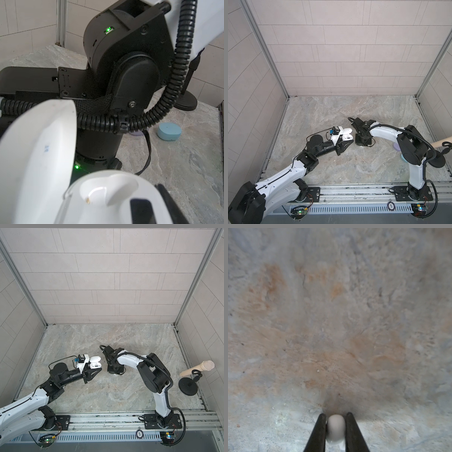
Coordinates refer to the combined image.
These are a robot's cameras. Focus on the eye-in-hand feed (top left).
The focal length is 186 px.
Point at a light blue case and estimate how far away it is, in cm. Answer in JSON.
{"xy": [169, 131], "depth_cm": 46.3}
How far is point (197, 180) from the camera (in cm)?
39.1
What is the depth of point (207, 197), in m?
0.363
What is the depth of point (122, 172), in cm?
8.4
